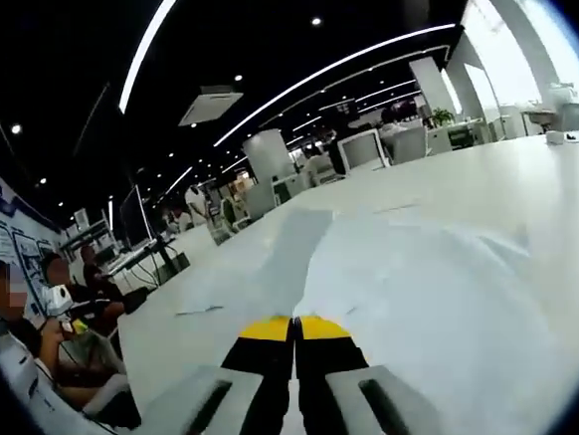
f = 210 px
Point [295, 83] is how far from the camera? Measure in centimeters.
377.2 cm
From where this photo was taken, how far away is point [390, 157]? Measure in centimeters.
183.1 cm
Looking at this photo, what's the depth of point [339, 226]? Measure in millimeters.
461 mm
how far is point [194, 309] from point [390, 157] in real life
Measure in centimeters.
203.9 cm
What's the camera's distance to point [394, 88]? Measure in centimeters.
496.1 cm
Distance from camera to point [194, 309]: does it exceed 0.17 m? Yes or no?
yes
